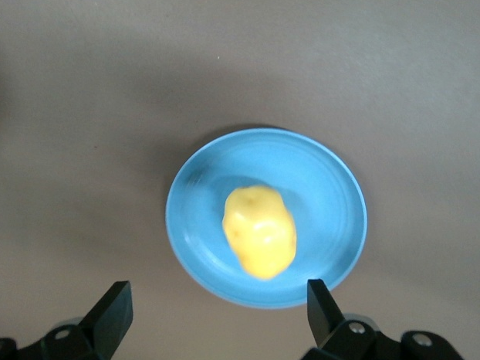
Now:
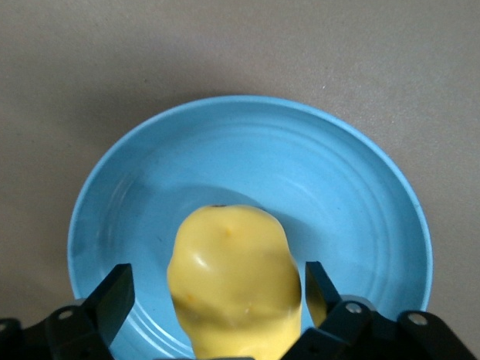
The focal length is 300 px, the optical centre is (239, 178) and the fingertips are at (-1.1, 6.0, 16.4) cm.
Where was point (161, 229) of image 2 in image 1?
[214, 202]
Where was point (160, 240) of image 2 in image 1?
[214, 209]
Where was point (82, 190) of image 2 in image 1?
[172, 185]
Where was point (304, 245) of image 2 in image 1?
[295, 207]
